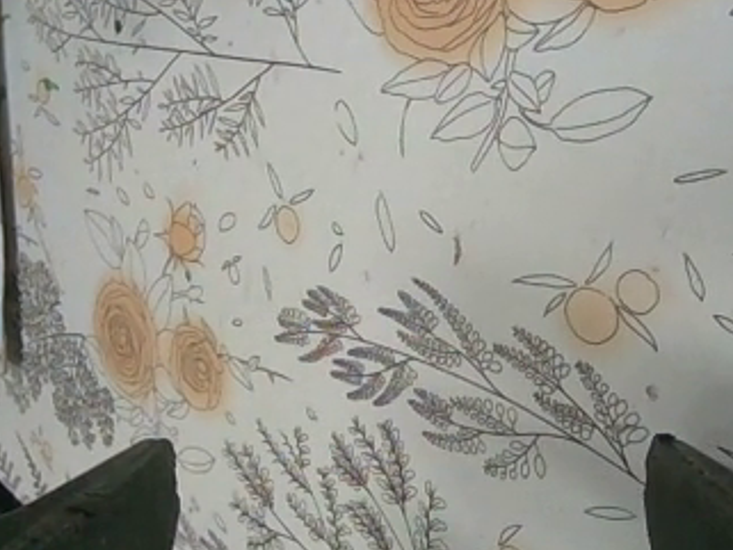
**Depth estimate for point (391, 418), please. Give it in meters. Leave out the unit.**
0.209

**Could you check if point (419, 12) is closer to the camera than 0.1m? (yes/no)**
No.

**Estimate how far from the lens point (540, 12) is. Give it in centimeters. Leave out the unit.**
16.5

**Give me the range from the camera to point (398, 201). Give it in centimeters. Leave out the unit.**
19.8

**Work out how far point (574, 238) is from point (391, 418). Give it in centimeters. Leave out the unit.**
6.8

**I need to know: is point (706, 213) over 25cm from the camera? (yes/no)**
No.

